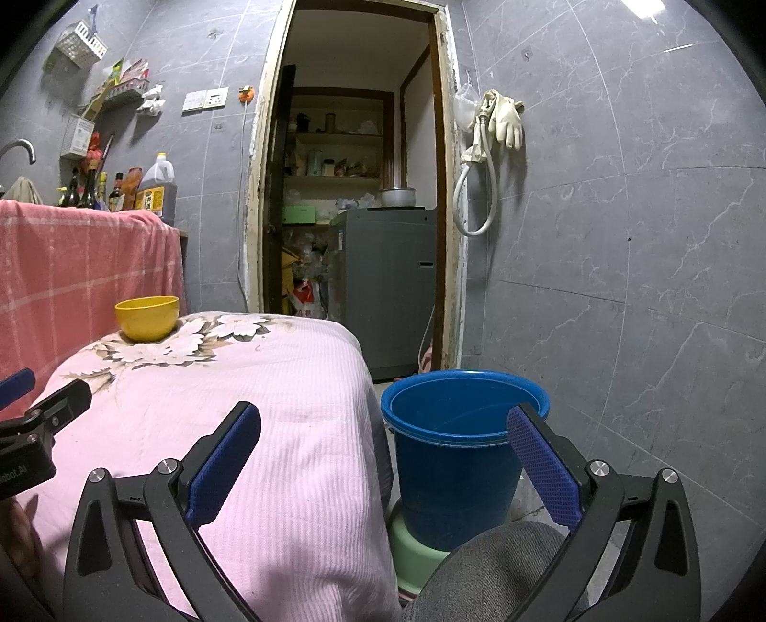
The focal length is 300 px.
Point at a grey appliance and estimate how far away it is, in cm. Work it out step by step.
Location: (390, 287)
Edges: (380, 382), (382, 206)
Apparent size = sqrt((382 - 380)^2 + (382 - 206)^2) = 176 px
True size: about 84.6 cm
Depth = focal length * true size / apparent size = 300 * 84.6 / 176 = 144.2 cm
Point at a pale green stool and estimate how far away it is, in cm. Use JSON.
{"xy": [414, 558], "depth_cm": 39.3}
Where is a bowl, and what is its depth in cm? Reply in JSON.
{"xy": [146, 317], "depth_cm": 37.8}
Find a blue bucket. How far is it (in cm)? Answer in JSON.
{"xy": [462, 452], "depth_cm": 31.9}
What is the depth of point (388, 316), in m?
1.384
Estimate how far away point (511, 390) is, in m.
0.488
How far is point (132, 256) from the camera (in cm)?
45.8
